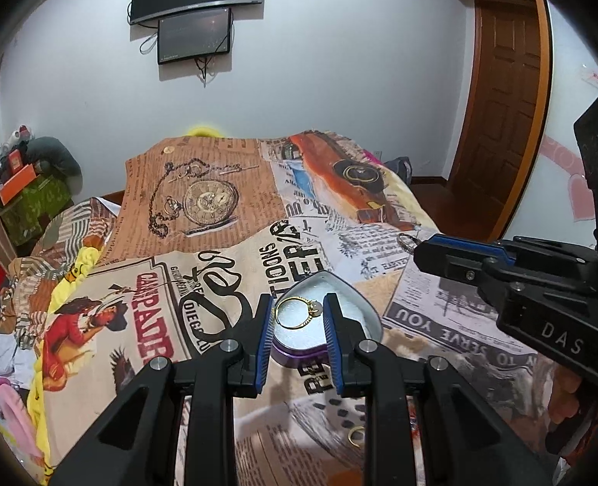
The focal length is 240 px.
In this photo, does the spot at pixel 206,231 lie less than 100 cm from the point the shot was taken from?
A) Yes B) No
A) Yes
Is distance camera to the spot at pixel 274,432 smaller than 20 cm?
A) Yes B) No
A) Yes
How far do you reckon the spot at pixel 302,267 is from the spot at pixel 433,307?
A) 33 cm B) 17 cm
B) 17 cm
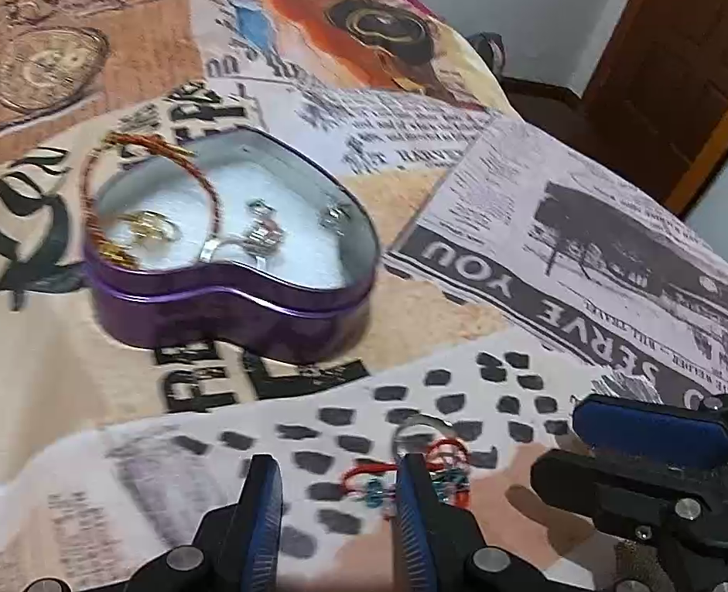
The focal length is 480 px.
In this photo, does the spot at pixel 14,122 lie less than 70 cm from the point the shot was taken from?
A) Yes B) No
A) Yes
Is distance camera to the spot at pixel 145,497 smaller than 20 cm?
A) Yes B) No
A) Yes
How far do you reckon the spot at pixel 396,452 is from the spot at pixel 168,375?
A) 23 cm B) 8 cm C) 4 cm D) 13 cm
B) 8 cm
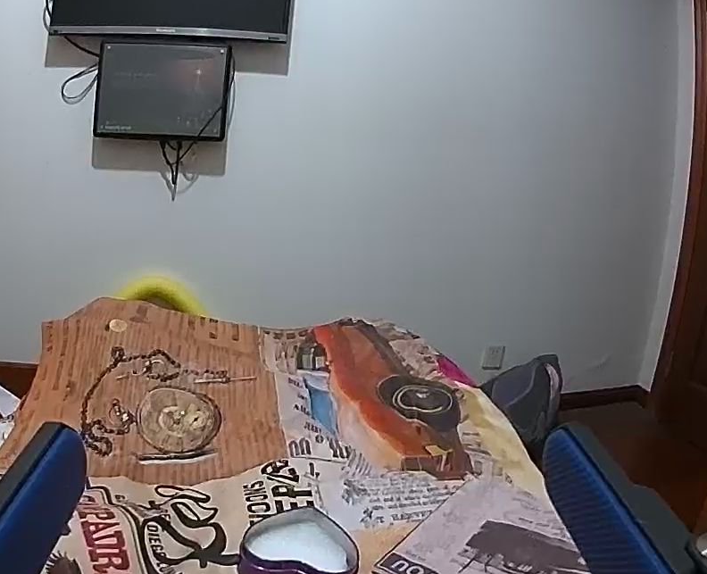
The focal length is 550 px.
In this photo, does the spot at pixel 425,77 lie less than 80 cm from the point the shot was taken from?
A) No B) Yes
A) No
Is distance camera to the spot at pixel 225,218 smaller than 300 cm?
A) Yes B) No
A) Yes
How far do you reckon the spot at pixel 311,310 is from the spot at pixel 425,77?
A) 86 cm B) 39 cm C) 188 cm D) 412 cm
A) 86 cm
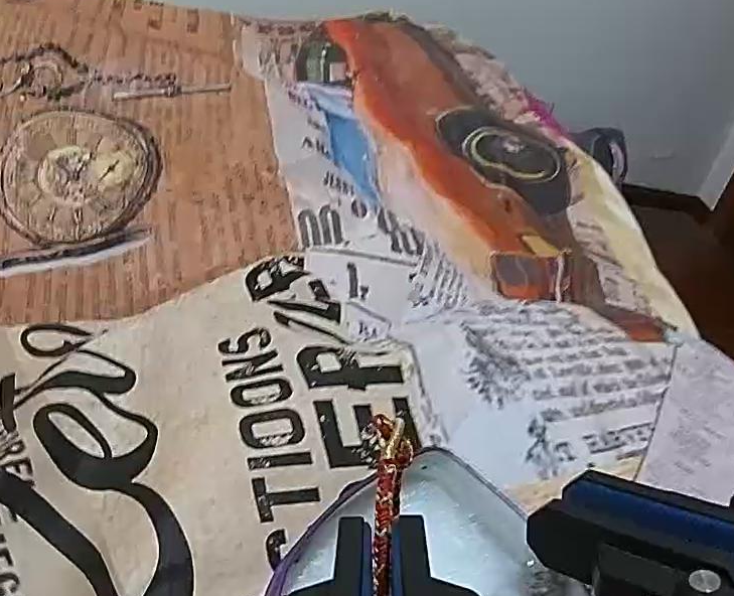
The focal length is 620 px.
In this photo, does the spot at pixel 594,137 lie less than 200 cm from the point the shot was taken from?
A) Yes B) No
A) Yes
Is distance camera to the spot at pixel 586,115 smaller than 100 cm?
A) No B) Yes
A) No
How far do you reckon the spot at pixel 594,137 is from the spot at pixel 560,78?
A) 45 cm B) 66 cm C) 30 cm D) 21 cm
D) 21 cm
